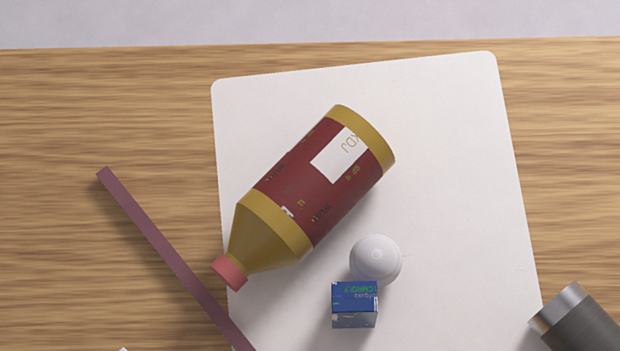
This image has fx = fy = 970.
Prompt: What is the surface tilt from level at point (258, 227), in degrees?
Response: 34 deg

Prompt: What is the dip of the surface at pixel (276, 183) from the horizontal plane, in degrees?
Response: 28 deg

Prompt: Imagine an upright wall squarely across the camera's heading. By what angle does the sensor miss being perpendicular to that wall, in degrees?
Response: 19 deg

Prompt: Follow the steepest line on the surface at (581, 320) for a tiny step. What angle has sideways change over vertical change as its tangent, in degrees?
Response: 89 deg

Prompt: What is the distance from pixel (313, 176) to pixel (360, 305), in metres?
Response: 0.106 meters

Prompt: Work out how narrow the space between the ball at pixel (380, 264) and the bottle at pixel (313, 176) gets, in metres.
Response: 0.021 meters

